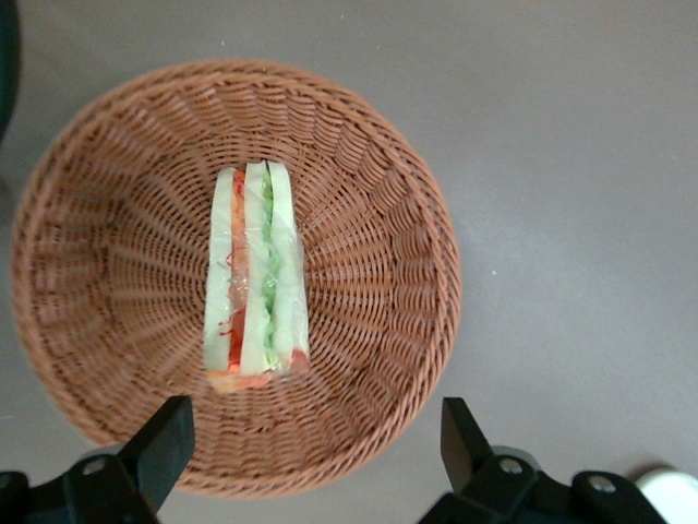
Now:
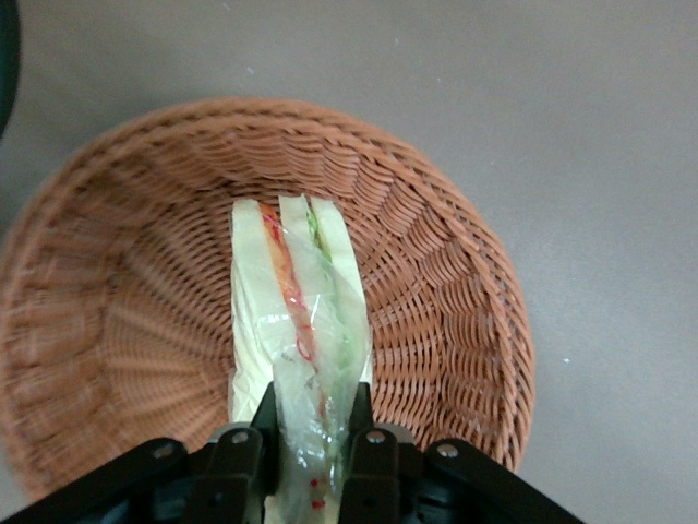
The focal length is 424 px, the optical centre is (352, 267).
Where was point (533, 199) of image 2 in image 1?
[459, 141]
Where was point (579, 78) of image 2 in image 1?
[488, 42]
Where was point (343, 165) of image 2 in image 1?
[302, 113]
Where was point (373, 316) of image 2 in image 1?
[334, 238]
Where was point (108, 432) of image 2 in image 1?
[115, 355]
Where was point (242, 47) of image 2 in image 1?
[215, 24]
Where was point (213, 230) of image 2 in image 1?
[199, 175]
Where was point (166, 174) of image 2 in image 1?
[158, 127]
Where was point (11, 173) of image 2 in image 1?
[18, 136]
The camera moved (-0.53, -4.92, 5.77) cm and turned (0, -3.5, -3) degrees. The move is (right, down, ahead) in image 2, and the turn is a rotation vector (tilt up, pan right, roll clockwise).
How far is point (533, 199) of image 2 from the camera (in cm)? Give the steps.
In image 1: (459, 141)
Lens distortion: small
Corrected for the turn = (459, 141) rotated by (0, 3.5, 3) degrees = (494, 145)
Disparity in y = 145 - 199 = -54 px
Pixels from centre = 145 - 267 = -122 px
Depth = (focal length * move down - pixels from centre * move ahead) / disparity = (424 * (-4.92) - (-122) * 5.77) / (-54) = (-2086.08 - (-703.94)) / (-54) = -1382.14 / (-54) = 25.6 cm
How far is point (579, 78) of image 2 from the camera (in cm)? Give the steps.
In image 1: (488, 42)
Lens distortion: small
Corrected for the turn = (488, 42) rotated by (0, 3.5, 3) degrees = (529, 45)
Disparity in x = 529 - 579 = -50 px
Pixels from centre = 529 - 352 = 177 px
Depth = (focal length * move right - pixels from centre * move ahead) / disparity = (424 * (-0.53) - 177 * 5.77) / (-50) = (-224.72 - 1021.29) / (-50) = -1246.01 / (-50) = 24.9 cm
